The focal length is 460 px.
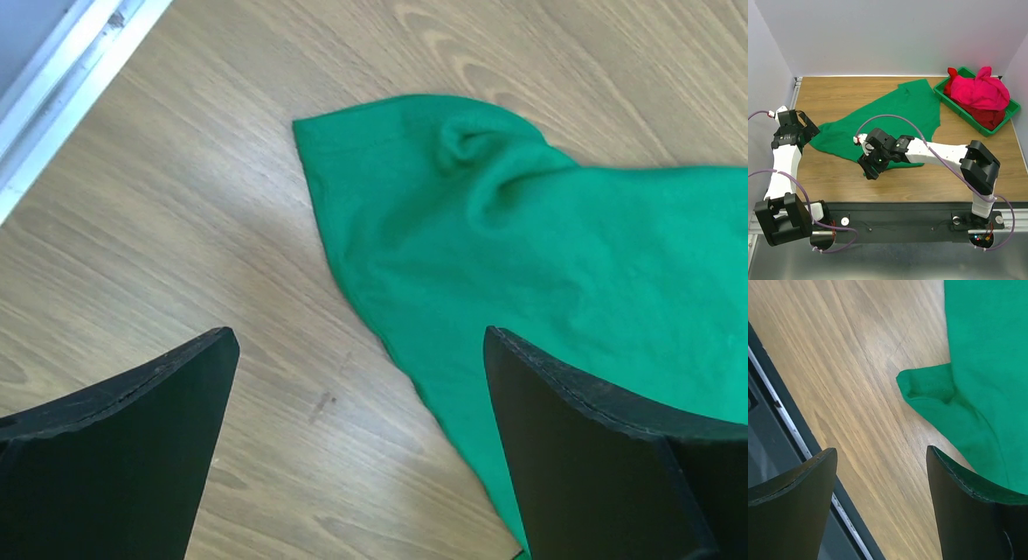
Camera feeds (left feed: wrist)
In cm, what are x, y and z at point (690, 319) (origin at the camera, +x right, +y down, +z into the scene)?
(22.9, 2.4, 33.0)

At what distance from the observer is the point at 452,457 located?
0.31 metres

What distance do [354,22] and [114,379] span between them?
23.4 centimetres

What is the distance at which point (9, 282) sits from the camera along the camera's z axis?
235 millimetres

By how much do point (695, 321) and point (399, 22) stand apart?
0.29 m

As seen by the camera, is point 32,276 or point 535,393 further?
point 32,276

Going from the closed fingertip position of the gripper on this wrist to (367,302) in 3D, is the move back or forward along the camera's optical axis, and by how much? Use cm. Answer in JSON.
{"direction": "forward", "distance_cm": 12.8}

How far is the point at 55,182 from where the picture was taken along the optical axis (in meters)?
0.23

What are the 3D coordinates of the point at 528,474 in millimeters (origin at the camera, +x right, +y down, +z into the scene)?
(37, 46, 110)

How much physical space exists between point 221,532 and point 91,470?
242mm

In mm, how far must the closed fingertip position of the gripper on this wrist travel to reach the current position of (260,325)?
134

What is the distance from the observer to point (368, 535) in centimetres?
30.3

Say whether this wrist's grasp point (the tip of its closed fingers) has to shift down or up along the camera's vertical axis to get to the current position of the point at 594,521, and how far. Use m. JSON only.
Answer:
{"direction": "down", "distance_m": 0.024}

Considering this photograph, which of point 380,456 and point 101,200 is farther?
point 380,456

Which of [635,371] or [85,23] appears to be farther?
[635,371]

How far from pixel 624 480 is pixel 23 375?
287 mm

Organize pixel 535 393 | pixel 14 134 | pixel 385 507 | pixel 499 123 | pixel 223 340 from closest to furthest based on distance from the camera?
pixel 535 393 < pixel 223 340 < pixel 14 134 < pixel 499 123 < pixel 385 507

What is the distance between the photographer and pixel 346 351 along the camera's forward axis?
282 millimetres

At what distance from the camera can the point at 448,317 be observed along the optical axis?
0.29 m

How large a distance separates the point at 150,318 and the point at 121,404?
185 millimetres

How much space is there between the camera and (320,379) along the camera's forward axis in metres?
0.28

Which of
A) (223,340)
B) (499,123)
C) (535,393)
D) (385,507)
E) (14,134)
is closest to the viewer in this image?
(535,393)

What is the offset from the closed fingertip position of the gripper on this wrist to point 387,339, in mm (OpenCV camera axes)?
(12, 16, 135)

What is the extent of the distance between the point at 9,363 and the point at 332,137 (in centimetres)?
21.2

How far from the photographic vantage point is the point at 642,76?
30.1 centimetres

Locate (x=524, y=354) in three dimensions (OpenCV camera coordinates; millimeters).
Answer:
(37, 17, 115)

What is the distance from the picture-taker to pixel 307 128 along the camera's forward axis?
0.26 m
